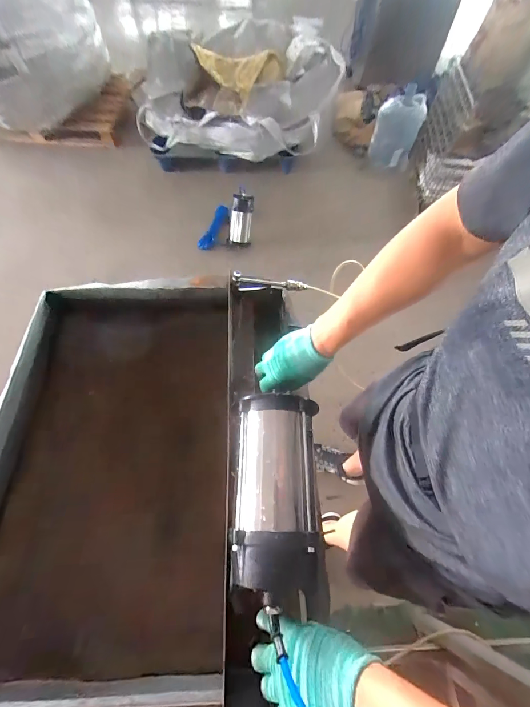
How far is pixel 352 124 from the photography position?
7.243 feet

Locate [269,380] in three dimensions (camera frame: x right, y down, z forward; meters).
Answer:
(0.007, 0.046, 0.548)

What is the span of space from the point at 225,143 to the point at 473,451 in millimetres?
2093

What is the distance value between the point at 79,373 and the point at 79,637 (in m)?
0.511

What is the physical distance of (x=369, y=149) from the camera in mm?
2043

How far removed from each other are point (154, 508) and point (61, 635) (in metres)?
0.253

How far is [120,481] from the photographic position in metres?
0.750

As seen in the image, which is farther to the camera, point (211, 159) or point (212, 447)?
point (211, 159)

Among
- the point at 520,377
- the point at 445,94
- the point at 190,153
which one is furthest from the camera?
the point at 190,153

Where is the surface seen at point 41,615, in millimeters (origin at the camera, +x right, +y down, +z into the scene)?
(-417, 491, 594)

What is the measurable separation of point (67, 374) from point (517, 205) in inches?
32.72

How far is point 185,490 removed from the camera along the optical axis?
77.2 centimetres

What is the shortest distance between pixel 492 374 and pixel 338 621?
119.1 centimetres

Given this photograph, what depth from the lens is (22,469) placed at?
0.679 m

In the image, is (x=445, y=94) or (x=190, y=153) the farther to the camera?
(x=190, y=153)

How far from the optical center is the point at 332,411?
55.44 inches

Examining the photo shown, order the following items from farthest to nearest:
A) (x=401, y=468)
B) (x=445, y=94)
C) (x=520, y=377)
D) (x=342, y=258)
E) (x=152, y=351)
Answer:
1. (x=342, y=258)
2. (x=445, y=94)
3. (x=152, y=351)
4. (x=401, y=468)
5. (x=520, y=377)

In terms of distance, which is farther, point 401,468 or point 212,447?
point 212,447

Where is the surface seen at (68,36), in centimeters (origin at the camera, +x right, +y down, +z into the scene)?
(-108.8, -175.5, 175.6)

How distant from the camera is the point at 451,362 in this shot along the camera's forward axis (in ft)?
1.058

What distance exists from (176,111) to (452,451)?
2236 millimetres

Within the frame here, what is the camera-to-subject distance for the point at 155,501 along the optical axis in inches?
29.72

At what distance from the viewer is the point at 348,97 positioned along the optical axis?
7.328ft
